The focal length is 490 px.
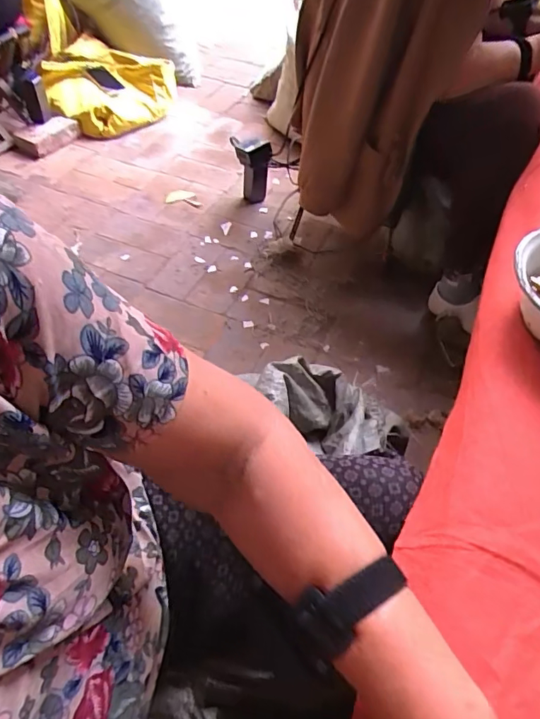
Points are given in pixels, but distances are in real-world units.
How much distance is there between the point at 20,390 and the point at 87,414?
0.035 metres

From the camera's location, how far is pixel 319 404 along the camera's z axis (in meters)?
0.784

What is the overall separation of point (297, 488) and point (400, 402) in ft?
2.456

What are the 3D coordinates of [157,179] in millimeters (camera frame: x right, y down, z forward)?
(-335, -538, 1474)

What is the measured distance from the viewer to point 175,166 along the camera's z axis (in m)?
1.528

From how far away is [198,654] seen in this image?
0.477m

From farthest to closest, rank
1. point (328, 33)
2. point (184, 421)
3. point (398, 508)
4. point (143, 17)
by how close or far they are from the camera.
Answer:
point (143, 17) → point (328, 33) → point (398, 508) → point (184, 421)

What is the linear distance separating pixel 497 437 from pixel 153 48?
5.927 ft

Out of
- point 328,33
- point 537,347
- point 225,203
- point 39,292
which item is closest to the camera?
point 39,292

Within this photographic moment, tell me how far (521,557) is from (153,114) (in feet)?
5.613

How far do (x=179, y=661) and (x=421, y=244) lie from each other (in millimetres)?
1076

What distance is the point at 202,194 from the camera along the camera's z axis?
56.54 inches

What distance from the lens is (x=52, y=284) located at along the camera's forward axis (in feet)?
0.785

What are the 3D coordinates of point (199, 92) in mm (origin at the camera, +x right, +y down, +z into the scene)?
(-262, -993, 1832)

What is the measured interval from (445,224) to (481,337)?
70.9 centimetres

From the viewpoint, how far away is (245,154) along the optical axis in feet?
4.251

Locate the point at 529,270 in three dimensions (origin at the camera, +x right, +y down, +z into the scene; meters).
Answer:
(0.284, -0.098, 0.538)

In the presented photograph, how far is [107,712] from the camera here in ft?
1.092

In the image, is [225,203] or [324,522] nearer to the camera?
[324,522]

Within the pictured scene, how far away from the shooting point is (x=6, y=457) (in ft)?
0.860

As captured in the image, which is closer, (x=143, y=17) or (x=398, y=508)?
(x=398, y=508)

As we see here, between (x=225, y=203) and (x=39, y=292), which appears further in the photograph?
(x=225, y=203)

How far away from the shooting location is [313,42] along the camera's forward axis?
3.269ft
